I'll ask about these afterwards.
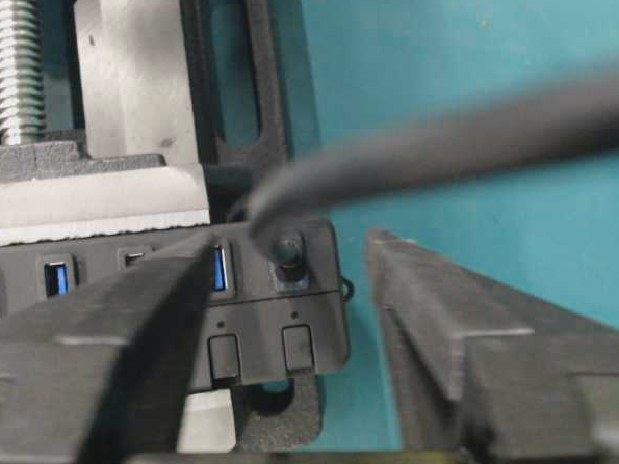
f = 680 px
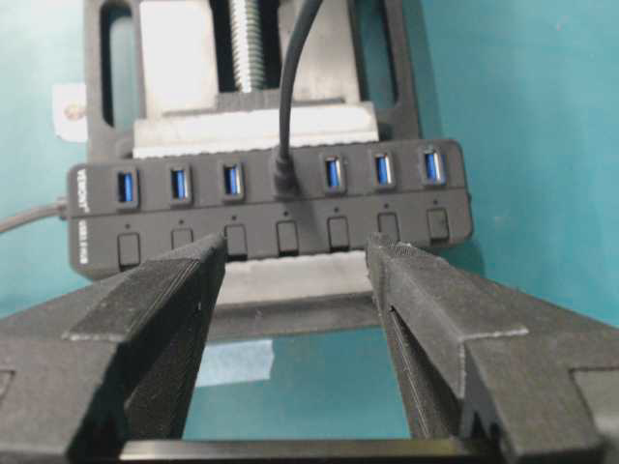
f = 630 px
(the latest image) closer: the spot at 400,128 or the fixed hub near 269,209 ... the fixed hub near 269,209
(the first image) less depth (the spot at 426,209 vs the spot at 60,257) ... the spot at 60,257
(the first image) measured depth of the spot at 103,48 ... 21.4 cm
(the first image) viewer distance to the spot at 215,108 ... 24.3 cm
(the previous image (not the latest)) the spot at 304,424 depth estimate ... 22.9 cm
